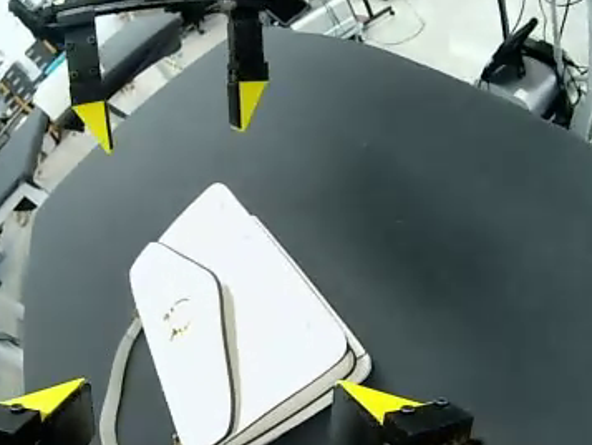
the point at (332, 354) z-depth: 0.19 metres
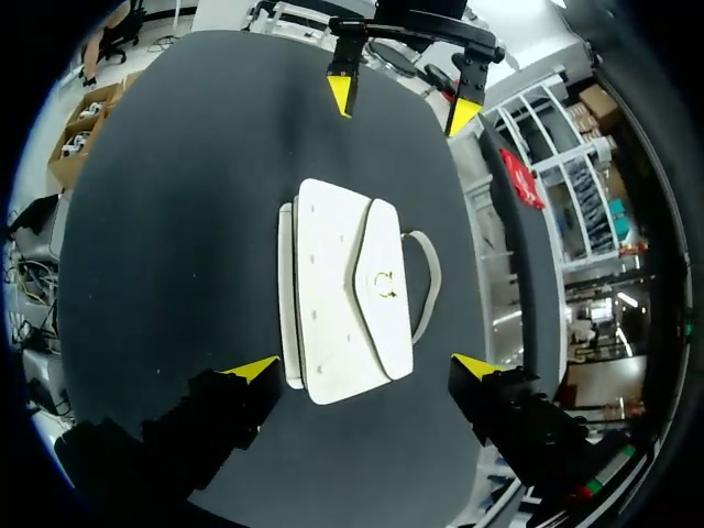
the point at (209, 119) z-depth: 0.20 metres
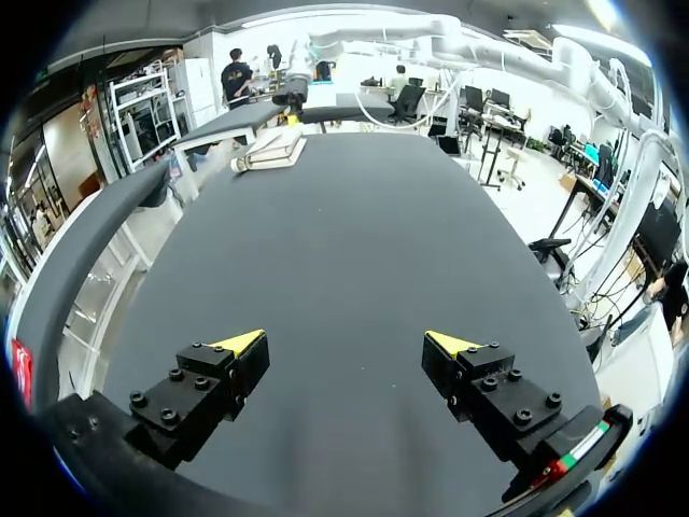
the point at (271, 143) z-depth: 0.58 metres
